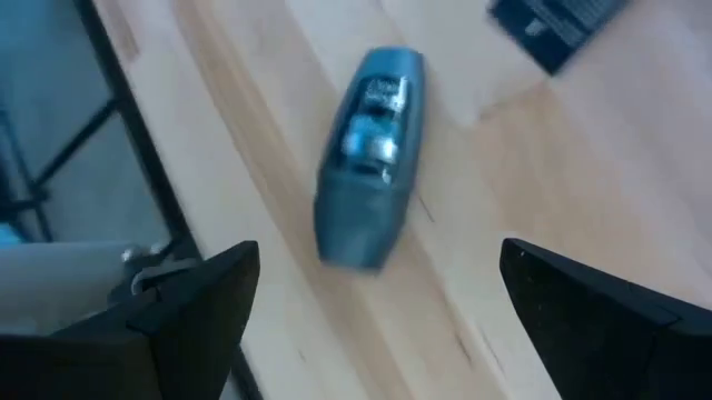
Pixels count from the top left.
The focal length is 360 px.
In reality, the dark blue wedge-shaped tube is 43 millimetres wide.
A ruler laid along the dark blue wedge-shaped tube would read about 111 millimetres.
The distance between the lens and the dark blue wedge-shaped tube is 160 millimetres.
